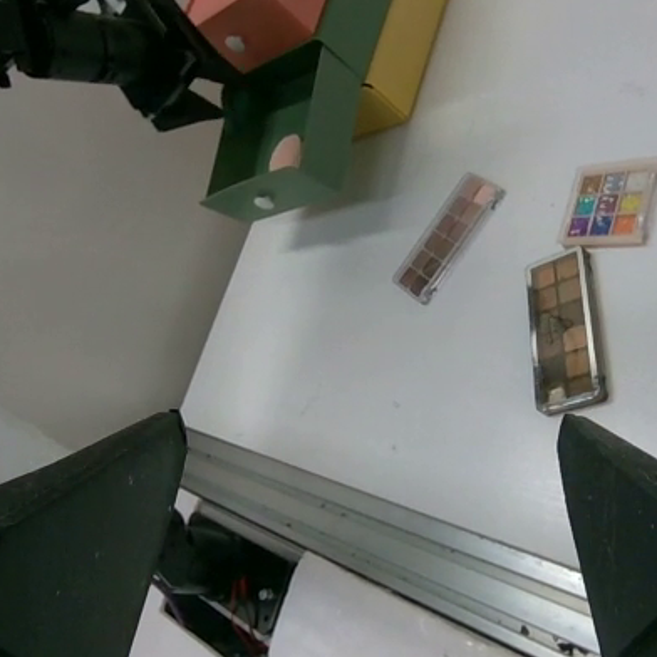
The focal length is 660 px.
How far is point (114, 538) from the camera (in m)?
0.11
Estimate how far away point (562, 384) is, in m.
0.49
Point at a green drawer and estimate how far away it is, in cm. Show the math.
Pixel: (314, 101)
Opposite edges: (269, 215), (304, 46)
Apparent size = sqrt((304 - 269)**2 + (215 - 46)**2) = 173 px
Actual size ~ 18.1 cm
Depth = focal length * actual size / apparent size = 660 * 18.1 / 173 = 69.1 cm
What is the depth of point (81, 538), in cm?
10.2
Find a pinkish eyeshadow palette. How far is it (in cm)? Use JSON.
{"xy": [610, 201], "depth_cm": 51.5}
